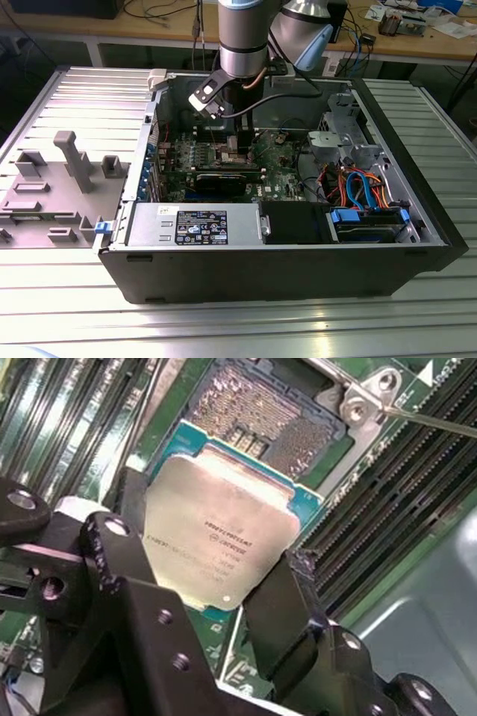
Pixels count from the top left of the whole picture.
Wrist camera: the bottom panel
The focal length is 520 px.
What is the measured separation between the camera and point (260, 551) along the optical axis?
5.89 inches

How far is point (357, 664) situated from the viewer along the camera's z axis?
0.380 feet

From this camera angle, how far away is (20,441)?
17.4 cm

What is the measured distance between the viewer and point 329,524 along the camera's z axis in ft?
0.67

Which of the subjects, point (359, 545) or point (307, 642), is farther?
point (359, 545)

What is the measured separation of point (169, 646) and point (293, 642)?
5.9cm

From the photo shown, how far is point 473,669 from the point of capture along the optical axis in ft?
0.59

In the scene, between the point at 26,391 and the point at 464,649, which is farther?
the point at 464,649

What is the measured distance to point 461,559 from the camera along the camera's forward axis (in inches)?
8.24

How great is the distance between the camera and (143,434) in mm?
179

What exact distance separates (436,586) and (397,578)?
0.66 inches

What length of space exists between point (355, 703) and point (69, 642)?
0.06 metres

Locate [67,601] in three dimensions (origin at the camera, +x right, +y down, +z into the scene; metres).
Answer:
(-0.035, 0.013, 0.103)

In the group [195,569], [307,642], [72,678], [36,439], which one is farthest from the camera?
[36,439]

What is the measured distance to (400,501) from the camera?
0.21 meters

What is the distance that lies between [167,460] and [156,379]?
50 mm

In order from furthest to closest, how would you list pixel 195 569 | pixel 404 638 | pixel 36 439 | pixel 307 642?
1. pixel 404 638
2. pixel 36 439
3. pixel 195 569
4. pixel 307 642

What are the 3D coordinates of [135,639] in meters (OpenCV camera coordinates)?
(-0.015, 0.015, 0.076)

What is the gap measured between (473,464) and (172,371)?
0.376 feet

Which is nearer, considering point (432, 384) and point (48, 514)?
point (48, 514)

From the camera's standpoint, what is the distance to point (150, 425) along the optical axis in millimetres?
178

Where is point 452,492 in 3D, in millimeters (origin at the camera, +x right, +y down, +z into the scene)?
(79, -16, 206)

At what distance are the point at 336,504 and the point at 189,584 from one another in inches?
3.01
